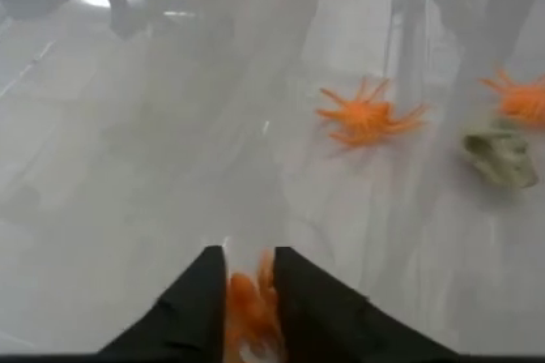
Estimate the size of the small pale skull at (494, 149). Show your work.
Physical span ≈ 1.7 cm
Opposite edges: (485, 129), (512, 187)
Span in the image = √((512 - 485)² + (187 - 129)²) = 64 px
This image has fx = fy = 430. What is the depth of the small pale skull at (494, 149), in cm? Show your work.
Depth = focal length × physical span / span in the image = 430 × 1.7 / 64 = 11.4 cm
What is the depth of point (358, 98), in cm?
14.5
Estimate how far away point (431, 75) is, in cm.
14.9
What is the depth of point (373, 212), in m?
0.117
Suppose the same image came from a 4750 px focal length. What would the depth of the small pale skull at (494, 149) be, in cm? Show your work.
Depth = focal length × physical span / span in the image = 4750 × 1.7 / 64 = 126.2 cm
